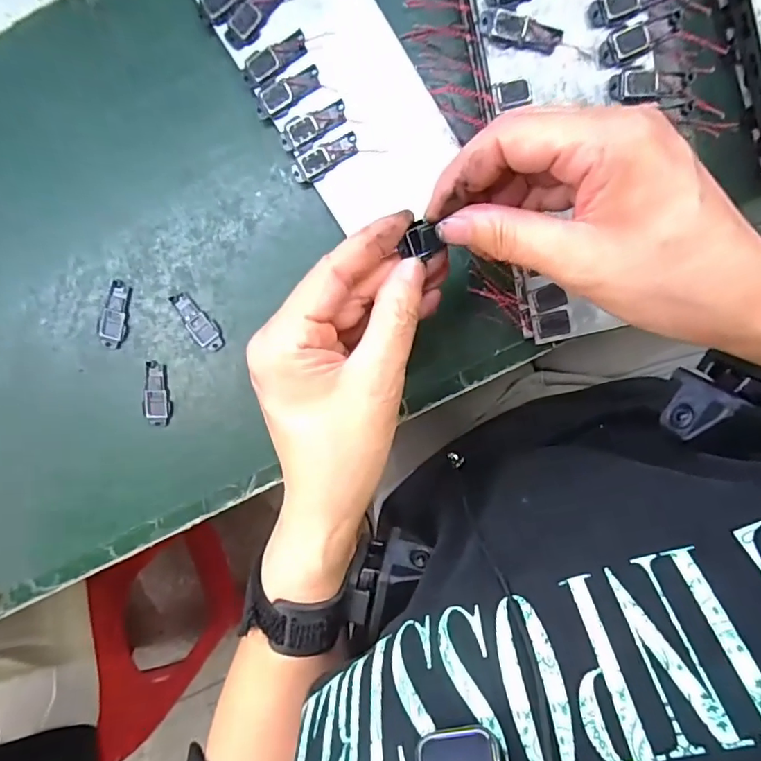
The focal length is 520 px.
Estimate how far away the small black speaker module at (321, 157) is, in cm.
29.2
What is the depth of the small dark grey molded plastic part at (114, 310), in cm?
31.3
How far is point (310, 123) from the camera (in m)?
0.29
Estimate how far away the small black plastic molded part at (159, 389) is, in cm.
31.9
